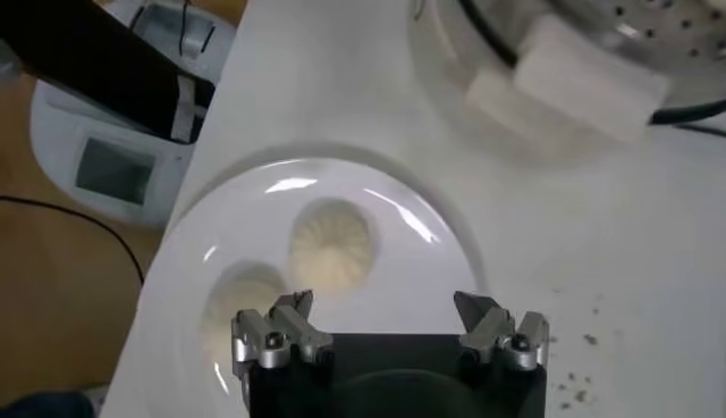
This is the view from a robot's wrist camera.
Estimate the distance between the camera and the plate @ (250, 216).

36.0 centimetres

distance from camera to the spot at (532, 55)?

21.0 centimetres

Report the depth value at the spot at (55, 250).

107.8 centimetres

Depth reading at the spot at (110, 326)?

105.7 centimetres

Check whether the distance from the camera to the spot at (30, 182) is below 46 centimetres. Yes or no?

no

Need depth of the spot at (346, 252) from the camera.

36.8 centimetres

Who's farther from the camera here, the spot at (157, 367) or the spot at (188, 113)?

the spot at (188, 113)

Estimate, in the real 3D scene, the distance from the plate @ (250, 216) to the spot at (188, 113).

66.2 centimetres

